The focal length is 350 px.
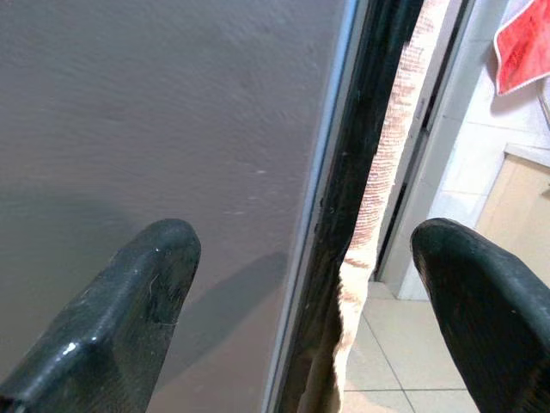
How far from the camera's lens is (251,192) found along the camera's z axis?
0.458 ft

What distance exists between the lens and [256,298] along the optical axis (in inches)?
6.45

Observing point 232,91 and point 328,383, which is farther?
point 328,383

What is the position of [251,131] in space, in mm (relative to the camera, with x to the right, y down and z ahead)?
(-10, -27, 129)

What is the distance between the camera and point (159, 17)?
0.11 m

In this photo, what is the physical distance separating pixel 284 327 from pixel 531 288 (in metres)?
0.13

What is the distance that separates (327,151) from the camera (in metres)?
0.15

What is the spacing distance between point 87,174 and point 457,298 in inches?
4.90

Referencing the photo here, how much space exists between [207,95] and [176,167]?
29 millimetres

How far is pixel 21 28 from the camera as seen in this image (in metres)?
0.11

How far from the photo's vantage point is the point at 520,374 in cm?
6.1

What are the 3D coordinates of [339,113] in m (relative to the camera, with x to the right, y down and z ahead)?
(0.024, -0.036, 0.138)

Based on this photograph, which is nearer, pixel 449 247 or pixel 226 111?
pixel 449 247

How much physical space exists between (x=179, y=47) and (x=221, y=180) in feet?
0.16

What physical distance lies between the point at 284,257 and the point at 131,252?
90 mm

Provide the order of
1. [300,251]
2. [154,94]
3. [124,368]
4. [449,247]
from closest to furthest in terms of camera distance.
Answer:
1. [124,368]
2. [449,247]
3. [154,94]
4. [300,251]

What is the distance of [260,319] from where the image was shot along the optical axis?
0.17 metres

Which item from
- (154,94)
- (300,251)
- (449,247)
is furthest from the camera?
(300,251)

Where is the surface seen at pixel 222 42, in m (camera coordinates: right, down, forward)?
(-0.019, -0.053, 0.114)

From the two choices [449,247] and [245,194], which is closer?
[449,247]

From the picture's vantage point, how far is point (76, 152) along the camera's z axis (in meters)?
0.12

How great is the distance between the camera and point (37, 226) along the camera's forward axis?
13.3 centimetres

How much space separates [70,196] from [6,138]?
0.03 meters
